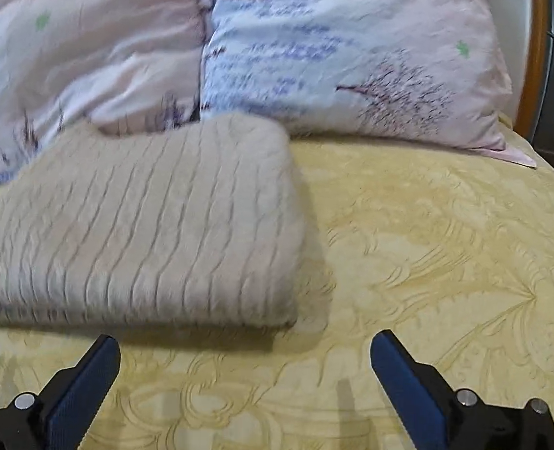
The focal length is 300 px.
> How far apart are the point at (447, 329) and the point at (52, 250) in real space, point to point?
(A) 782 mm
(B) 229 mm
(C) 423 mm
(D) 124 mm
B
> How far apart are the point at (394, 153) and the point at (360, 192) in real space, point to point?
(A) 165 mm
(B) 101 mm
B
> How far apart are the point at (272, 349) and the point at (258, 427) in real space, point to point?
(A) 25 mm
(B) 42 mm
B
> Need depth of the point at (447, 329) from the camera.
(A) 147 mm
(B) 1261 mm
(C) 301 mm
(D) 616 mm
A
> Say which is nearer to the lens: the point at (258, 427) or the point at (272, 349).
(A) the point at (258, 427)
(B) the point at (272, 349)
A
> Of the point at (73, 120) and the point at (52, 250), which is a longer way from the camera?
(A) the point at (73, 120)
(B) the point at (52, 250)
A
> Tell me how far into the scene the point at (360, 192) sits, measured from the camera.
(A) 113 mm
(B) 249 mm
B
